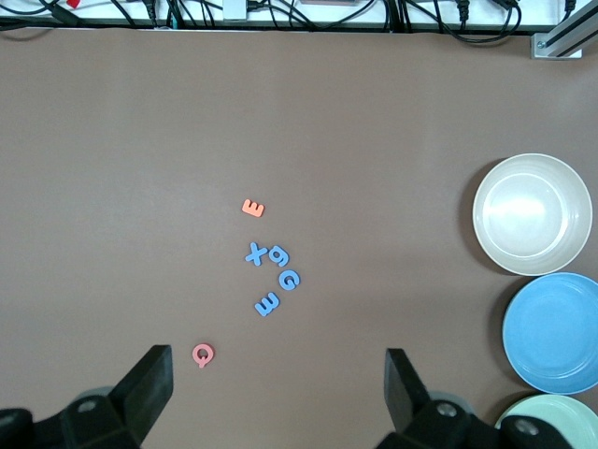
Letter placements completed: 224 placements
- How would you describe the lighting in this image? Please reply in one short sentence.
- The scene is evenly lit, with soft shadows beside the dishes.
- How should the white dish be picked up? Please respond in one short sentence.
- It should be grasped gently by its rim and kept level.
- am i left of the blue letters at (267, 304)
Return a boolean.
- False
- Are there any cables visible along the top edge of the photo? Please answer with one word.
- Yes
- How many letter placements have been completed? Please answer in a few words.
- 224 placements
